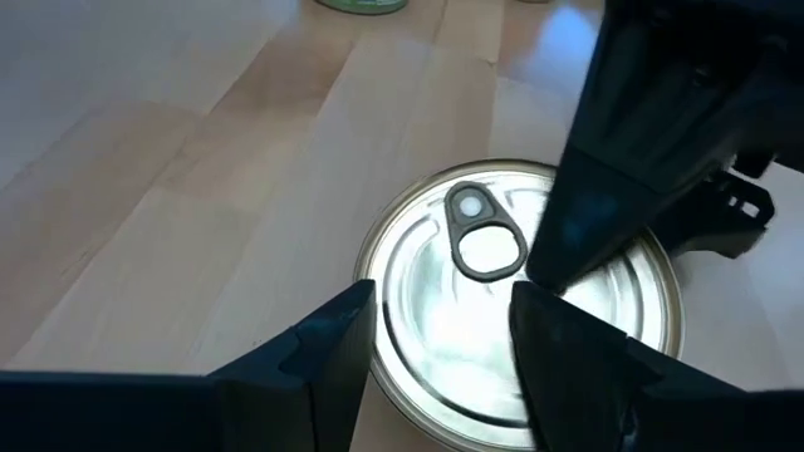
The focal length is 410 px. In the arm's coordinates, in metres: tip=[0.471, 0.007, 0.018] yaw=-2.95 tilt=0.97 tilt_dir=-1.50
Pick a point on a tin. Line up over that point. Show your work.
Tin: pixel (442, 362)
Going straight down, the gripper lands at: (443, 301)
Offset right in the image ≈ -0.001 m
Offset up in the image ≈ -0.017 m
Image right, in the arm's axes = (cos(yaw), sin(yaw)) = (cos(-2.95), sin(-2.95)) = (-0.982, -0.190)
Image up, in the arm's axes = (-sin(yaw), cos(yaw)) = (0.190, -0.982)
Move = offset right · image right + offset up · image up = -0.001 · (-0.982, -0.190) + (-0.017) · (0.190, -0.982) = (-0.002, 0.017) m
Target = tip + move = (0.471, 0.007) + (-0.002, 0.017) = (0.469, 0.024) m
Distance to move = √((-0.002)² + 0.017²) = 0.017 m
Already lined up (within 0.02 m)? 0.017 < 0.02, so yes
